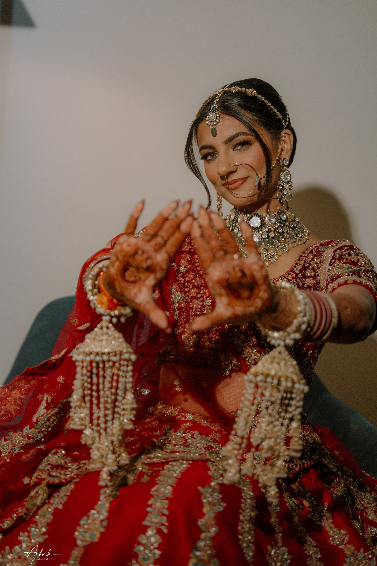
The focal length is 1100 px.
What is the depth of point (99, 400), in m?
1.494
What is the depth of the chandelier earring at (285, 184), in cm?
196.2
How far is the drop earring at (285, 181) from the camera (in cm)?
196.2
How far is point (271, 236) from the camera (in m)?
1.944
